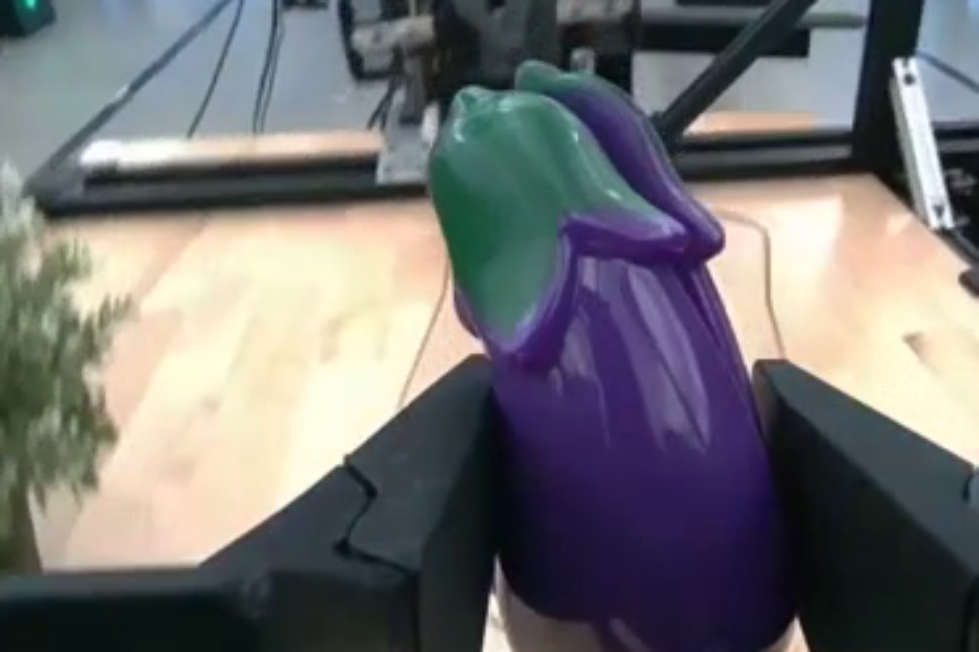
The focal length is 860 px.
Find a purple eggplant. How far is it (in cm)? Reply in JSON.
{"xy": [610, 407], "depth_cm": 8.5}
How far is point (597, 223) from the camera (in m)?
0.088
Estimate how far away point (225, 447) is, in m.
0.463
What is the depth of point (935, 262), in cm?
62.8
